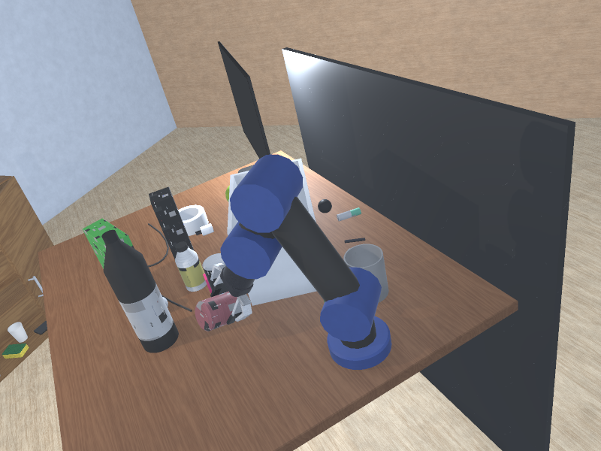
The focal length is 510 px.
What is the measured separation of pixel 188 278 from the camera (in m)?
1.34

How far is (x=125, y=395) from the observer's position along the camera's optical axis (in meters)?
1.10

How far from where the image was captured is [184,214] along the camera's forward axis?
1.68 m

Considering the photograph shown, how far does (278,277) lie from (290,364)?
0.23 m

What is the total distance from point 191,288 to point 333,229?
1.416ft

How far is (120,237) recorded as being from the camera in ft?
4.05

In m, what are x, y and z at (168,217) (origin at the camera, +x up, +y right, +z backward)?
(0.022, -0.361, -1.400)

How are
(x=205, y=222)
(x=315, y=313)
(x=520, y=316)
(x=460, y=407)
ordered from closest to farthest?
(x=315, y=313) < (x=520, y=316) < (x=205, y=222) < (x=460, y=407)

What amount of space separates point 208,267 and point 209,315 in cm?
16.2

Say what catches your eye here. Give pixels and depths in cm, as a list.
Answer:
- jar [215,311]: 110.5 cm
- battery [348,214]: 149.2 cm
- bottle [138,295]: 110.9 cm

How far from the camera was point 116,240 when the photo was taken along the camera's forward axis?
1.07 m

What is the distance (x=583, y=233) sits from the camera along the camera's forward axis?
8.138 ft

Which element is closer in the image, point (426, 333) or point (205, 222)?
point (426, 333)

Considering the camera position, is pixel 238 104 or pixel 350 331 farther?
pixel 238 104

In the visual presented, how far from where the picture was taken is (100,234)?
4.178 ft

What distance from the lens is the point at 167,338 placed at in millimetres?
1192

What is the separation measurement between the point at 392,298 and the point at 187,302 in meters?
0.53

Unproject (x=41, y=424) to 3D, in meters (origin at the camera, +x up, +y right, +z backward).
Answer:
(-0.851, -1.108, -2.190)
